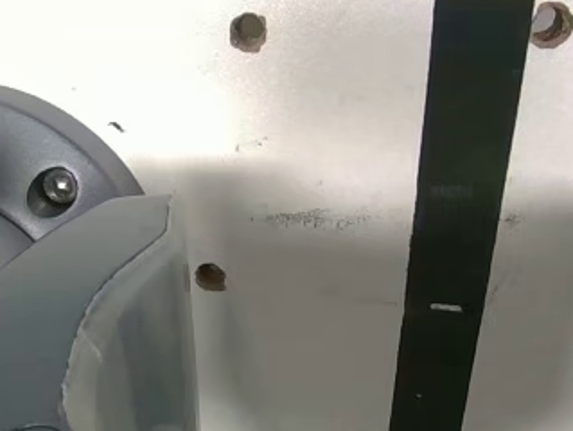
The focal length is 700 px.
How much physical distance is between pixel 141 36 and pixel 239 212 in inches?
2.00

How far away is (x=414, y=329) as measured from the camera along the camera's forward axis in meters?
0.20

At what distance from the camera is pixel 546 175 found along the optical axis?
175 mm

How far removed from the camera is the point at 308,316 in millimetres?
197

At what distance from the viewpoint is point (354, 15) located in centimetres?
16.3

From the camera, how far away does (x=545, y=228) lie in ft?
0.59

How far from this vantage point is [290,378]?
0.677 feet

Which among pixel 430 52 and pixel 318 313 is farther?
pixel 318 313

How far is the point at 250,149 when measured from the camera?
0.582 feet

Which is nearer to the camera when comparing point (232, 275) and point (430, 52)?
point (430, 52)

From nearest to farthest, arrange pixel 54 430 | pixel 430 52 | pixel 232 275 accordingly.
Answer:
pixel 54 430, pixel 430 52, pixel 232 275

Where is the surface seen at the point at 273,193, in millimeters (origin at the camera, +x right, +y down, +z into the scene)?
(-4, -6, 182)

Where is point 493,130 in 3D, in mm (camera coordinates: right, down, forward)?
(46, -19, 171)

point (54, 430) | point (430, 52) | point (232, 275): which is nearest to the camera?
point (54, 430)

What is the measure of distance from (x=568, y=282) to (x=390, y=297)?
0.04 m

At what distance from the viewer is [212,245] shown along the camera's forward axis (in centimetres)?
18.9

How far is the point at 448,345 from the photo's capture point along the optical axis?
197mm

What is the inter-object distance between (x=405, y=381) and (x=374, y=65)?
90 mm

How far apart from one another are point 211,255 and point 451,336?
6.8cm

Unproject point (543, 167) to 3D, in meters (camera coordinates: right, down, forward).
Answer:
(0.059, -0.011, 0.174)
